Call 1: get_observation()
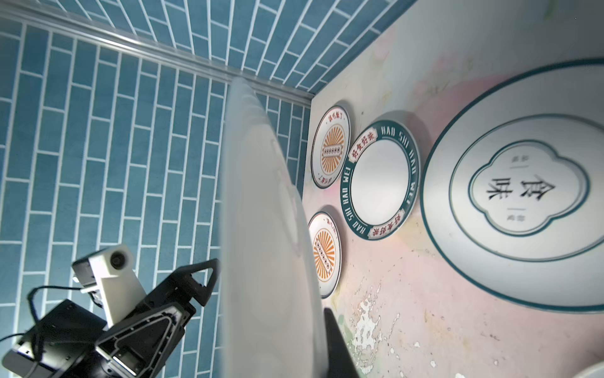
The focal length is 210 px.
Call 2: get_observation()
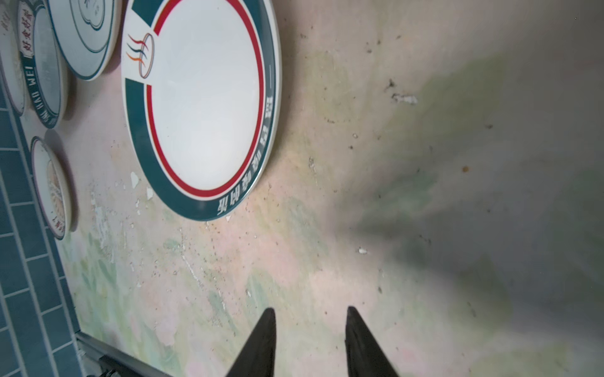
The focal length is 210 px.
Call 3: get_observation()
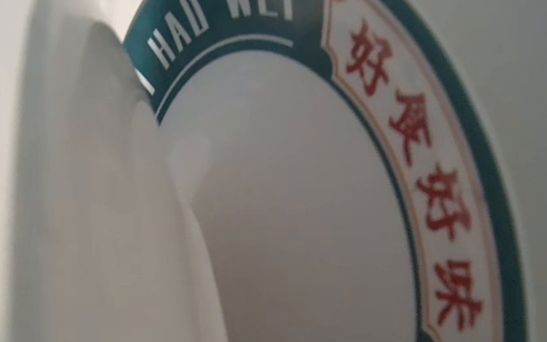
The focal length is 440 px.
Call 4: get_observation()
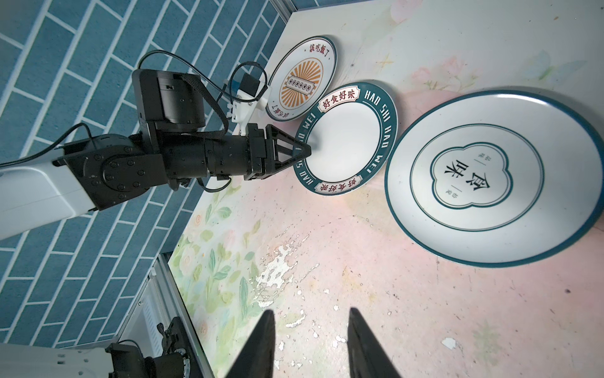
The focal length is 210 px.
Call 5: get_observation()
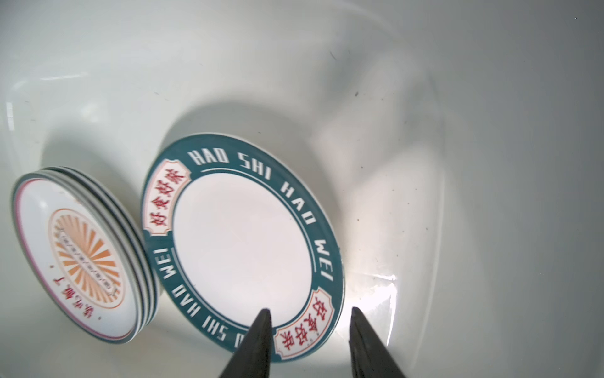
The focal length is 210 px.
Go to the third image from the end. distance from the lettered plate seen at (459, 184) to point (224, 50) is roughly 7.8 centimeters
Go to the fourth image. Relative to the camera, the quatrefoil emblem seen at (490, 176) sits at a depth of 23.1 centimeters.
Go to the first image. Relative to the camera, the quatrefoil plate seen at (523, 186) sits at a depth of 18.6 centimeters.
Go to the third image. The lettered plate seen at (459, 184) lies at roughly 8.9 centimeters from the camera.
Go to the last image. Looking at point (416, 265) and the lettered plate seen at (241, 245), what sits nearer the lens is point (416, 265).
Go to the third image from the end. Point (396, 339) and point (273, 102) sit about 6.6 centimeters from each other.
